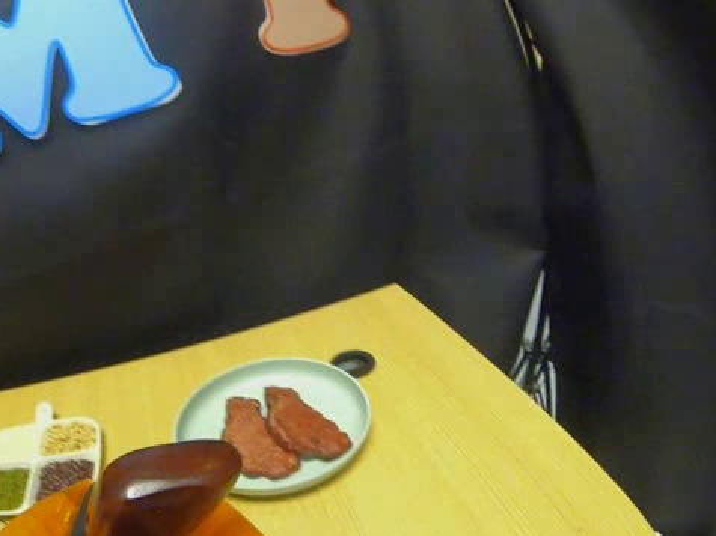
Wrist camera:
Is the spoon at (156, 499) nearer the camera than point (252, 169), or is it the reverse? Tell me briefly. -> The spoon at (156, 499).
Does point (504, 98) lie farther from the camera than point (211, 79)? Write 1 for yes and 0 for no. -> 1
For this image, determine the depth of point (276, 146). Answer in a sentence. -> I'd say 61.6 cm.
